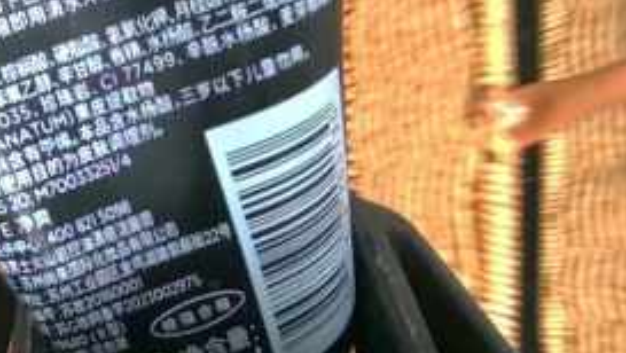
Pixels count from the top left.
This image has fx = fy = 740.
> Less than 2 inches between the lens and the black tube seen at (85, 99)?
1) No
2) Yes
1
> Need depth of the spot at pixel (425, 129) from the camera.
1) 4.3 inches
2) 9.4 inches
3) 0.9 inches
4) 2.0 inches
2
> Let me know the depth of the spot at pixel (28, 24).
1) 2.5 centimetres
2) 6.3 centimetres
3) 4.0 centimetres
2
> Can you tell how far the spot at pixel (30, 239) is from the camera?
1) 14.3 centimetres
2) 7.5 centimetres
2
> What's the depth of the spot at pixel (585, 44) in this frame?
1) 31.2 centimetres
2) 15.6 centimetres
1
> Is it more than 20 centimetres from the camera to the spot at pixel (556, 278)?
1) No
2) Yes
2
